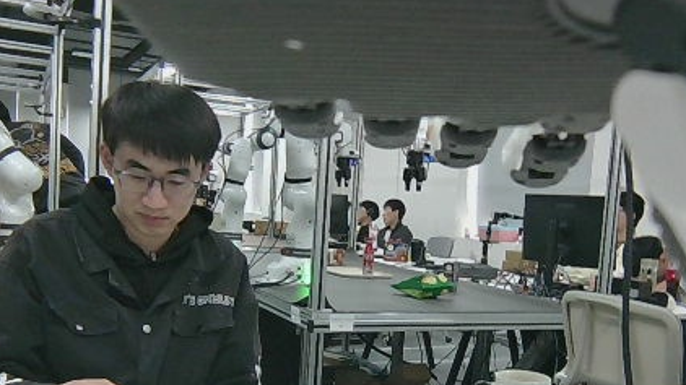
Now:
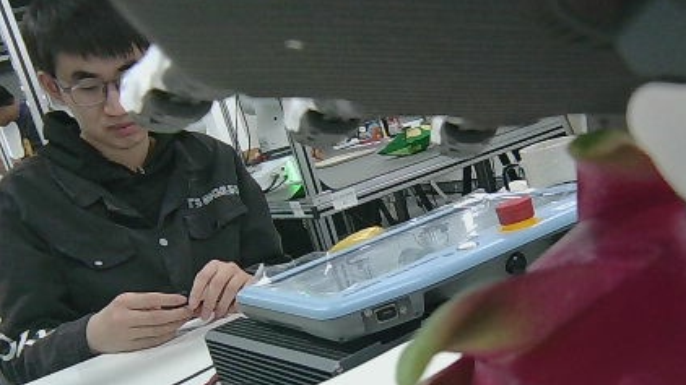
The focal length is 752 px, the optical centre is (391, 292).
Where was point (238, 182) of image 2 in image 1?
[236, 296]
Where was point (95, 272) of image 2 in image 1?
[73, 335]
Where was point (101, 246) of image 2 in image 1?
[89, 313]
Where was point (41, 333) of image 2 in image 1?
[2, 378]
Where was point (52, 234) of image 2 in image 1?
[53, 289]
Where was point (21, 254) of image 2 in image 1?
[17, 298]
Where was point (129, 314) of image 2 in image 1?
out of view
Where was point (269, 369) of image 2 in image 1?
out of view
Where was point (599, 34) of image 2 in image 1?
on the gripper
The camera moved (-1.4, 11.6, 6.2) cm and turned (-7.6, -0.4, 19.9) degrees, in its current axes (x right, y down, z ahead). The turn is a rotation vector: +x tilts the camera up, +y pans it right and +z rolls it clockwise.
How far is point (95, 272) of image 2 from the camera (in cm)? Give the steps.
Match in image 1: (73, 335)
Lens distortion: small
Without the rotation = (73, 335) rotated by (7.6, 0.4, -19.9) degrees = (98, 341)
Parallax in y = 341 - 272 = 69 px
Pixels from centre = 341 - 292 = 49 px
Depth = (focal length * move down - pixels from centre * move ahead) / parallax = (752 * 11.6 - 49 * 6.2) / 69 = (8723.2 - 303.8) / 69 = 8419.4 / 69 = 122.0 cm
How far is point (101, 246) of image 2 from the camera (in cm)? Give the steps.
Match in image 1: (89, 313)
Lens distortion: small
Without the rotation = (89, 313) rotated by (7.6, 0.4, -19.9) degrees = (104, 315)
Parallax in y = 315 - 246 = 69 px
Pixels from centre = 315 - 292 = 23 px
Depth = (focal length * move down - pixels from centre * move ahead) / parallax = (752 * 11.6 - 23 * 6.2) / 69 = (8723.2 - 142.6) / 69 = 8580.6 / 69 = 124.4 cm
